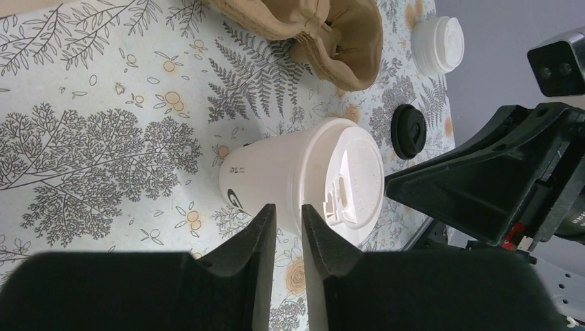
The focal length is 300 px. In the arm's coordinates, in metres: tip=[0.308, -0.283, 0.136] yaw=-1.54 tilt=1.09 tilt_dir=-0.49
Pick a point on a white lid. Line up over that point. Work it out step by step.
White lid: pixel (354, 179)
Where the gripper would land: (186, 192)
Error right in the image: about 0.060 m
Error up in the image: about 0.012 m
Image right, in the arm's axes = (cos(yaw), sin(yaw)) = (cos(-1.54), sin(-1.54)) = (0.031, -1.000)
Image up, in the arm's axes = (-sin(yaw), cos(yaw)) = (1.000, 0.031)
Move = error right * image right + error up * image up = 0.060 * (0.031, -1.000) + 0.012 * (1.000, 0.031) = (0.014, -0.060) m
Goal = tip + move = (0.308, -0.283) + (0.014, -0.060) = (0.322, -0.343) m
Distance to move = sqrt(0.014^2 + (-0.060)^2) = 0.062 m
Lined up before moving (within 0.02 m)? 0.062 >= 0.02, so no
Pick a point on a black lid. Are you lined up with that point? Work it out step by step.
Black lid: pixel (409, 125)
Where the gripper would land: (186, 192)
Error right in the image: about 0.339 m
Error up in the image: about 0.086 m
Image right, in the arm's axes = (cos(yaw), sin(yaw)) = (cos(-1.54), sin(-1.54)) = (0.031, -1.000)
Image up, in the arm's axes = (-sin(yaw), cos(yaw)) = (1.000, 0.031)
Move = error right * image right + error up * image up = 0.339 * (0.031, -1.000) + 0.086 * (1.000, 0.031) = (0.097, -0.336) m
Goal = tip + move = (0.308, -0.283) + (0.097, -0.336) = (0.405, -0.619) m
Distance to move = sqrt(0.097^2 + (-0.336)^2) = 0.350 m
Lined up (within 0.02 m)? 0.350 >= 0.02, so no
